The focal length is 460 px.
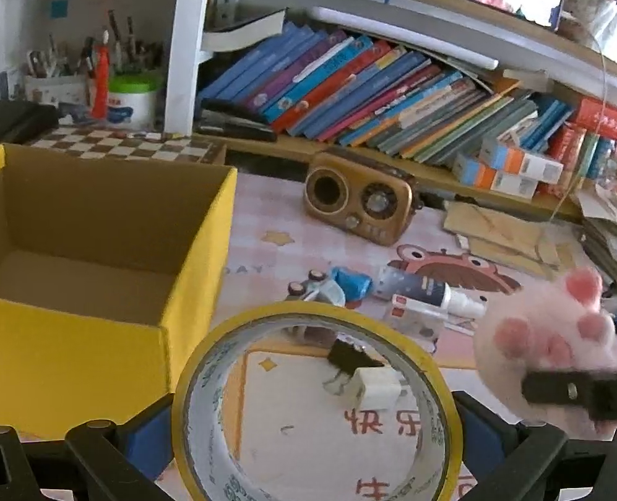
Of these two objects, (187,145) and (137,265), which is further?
(187,145)

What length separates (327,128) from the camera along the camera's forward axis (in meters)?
0.743

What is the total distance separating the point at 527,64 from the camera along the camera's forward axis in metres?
0.763

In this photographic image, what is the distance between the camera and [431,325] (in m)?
0.407

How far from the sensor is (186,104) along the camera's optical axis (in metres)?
0.639

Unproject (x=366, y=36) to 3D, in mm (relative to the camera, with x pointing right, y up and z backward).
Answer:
(89, 339, -671)

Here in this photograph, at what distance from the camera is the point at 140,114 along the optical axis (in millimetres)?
711

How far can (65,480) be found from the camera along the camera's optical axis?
0.079 metres

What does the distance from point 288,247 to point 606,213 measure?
514mm

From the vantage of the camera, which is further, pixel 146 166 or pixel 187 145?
pixel 187 145

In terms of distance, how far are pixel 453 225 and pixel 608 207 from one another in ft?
0.933

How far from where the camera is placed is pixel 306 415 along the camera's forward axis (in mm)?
315

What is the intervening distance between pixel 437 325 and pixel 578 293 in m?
0.184

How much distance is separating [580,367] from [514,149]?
56.6cm

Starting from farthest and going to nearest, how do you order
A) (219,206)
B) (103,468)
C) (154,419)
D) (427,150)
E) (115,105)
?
(427,150), (115,105), (219,206), (154,419), (103,468)

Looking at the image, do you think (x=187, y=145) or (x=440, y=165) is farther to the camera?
(x=440, y=165)

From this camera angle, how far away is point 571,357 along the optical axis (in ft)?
0.697

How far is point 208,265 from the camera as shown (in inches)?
12.21

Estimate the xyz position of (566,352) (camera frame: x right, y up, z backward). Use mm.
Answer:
(137, -52, -214)

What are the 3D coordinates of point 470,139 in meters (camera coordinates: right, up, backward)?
(0.275, 0.194, -0.745)

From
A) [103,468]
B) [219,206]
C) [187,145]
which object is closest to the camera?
[103,468]

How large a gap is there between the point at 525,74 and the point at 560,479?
0.837m

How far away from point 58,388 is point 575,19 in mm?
777
